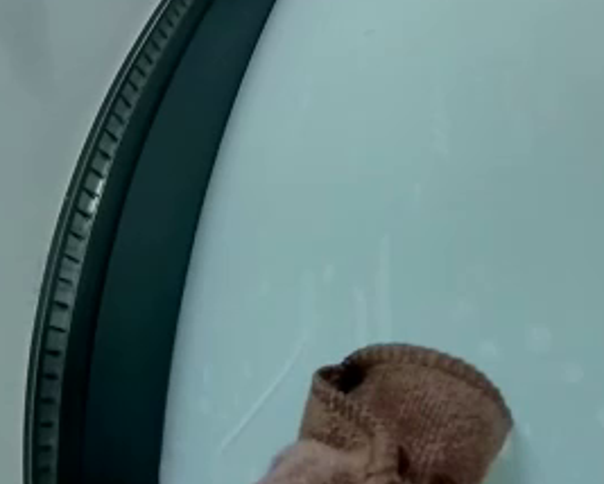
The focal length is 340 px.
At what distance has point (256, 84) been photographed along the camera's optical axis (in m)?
0.30

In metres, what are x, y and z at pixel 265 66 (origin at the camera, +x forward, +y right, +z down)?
(0.305, -0.033, -0.152)

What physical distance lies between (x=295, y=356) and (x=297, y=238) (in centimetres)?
5.8

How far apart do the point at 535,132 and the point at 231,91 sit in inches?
11.04

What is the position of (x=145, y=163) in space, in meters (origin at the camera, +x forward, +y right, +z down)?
(0.261, -0.115, -0.062)

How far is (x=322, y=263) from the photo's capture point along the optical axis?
14.7 centimetres

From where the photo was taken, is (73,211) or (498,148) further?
(73,211)

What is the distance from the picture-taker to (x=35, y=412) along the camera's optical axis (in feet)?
0.59

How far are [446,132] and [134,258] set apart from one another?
21.3 centimetres

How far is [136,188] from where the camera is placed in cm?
25.3

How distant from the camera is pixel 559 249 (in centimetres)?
7.6

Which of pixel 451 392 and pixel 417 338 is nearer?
pixel 451 392

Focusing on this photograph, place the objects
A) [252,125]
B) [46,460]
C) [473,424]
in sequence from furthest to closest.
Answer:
[252,125] > [46,460] > [473,424]

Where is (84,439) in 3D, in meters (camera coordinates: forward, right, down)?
(0.188, -0.153, 0.120)

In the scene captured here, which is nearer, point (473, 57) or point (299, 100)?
point (473, 57)

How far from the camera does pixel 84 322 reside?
211mm

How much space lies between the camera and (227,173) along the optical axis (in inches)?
10.68

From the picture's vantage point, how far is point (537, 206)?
0.283 ft

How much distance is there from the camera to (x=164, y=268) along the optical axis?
254mm

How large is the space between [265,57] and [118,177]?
0.17m

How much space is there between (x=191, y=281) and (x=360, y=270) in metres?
0.16

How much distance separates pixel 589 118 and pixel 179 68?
0.30 m

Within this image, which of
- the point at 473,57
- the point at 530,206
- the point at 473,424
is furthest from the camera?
the point at 473,57
